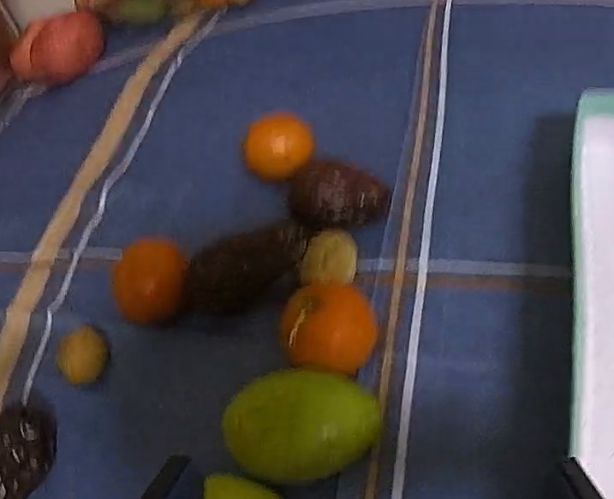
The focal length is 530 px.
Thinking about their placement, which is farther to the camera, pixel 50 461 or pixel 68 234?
pixel 68 234

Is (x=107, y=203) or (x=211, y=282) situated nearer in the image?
(x=211, y=282)

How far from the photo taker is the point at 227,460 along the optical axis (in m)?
0.188

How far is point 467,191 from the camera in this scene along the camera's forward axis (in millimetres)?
227

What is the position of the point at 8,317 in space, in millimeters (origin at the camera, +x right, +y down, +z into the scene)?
(-186, 35, 286)

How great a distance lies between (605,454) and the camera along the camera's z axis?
14.2 centimetres

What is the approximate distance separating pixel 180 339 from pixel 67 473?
3.30 inches

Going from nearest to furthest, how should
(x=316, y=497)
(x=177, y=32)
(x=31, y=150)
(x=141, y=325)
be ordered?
(x=316, y=497) → (x=141, y=325) → (x=31, y=150) → (x=177, y=32)

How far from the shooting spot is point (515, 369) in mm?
173

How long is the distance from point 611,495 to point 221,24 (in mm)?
422

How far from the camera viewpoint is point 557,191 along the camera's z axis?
0.212 metres

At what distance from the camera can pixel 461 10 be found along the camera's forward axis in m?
0.316

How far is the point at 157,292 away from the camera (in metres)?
0.222

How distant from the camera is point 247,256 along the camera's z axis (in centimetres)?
21.3

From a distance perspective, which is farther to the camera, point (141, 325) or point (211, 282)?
point (141, 325)

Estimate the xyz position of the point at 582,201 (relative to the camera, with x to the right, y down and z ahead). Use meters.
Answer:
(0.099, -0.020, 0.172)

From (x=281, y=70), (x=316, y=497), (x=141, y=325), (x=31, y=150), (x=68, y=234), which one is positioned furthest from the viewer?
(x=31, y=150)

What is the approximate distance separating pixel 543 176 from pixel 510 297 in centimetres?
6.5

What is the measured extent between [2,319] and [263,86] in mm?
219

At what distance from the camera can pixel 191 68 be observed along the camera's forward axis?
0.378 metres

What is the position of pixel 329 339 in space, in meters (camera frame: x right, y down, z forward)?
(0.007, 0.031, 0.177)

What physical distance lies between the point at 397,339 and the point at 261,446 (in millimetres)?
69

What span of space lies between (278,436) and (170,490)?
6.8 centimetres
